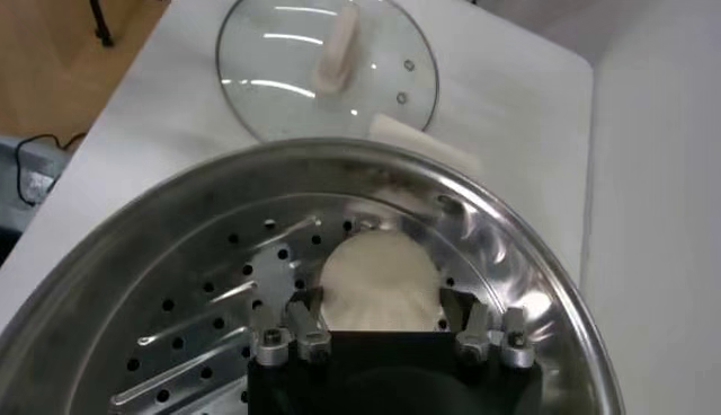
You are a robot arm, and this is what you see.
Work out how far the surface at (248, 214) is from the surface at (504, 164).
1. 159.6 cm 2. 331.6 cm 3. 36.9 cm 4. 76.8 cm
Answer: 3
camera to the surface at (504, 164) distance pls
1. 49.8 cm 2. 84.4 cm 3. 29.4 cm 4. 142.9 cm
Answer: 1
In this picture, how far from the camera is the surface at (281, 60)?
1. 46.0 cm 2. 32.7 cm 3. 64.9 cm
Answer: 1
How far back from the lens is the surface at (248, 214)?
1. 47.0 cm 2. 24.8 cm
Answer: 2
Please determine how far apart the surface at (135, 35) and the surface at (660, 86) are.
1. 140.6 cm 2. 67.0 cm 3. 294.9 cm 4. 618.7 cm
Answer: 1
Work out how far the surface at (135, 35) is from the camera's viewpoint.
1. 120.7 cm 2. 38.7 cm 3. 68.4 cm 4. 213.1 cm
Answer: 1
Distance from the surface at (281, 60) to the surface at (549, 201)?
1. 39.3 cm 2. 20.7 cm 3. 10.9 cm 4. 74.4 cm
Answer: 1
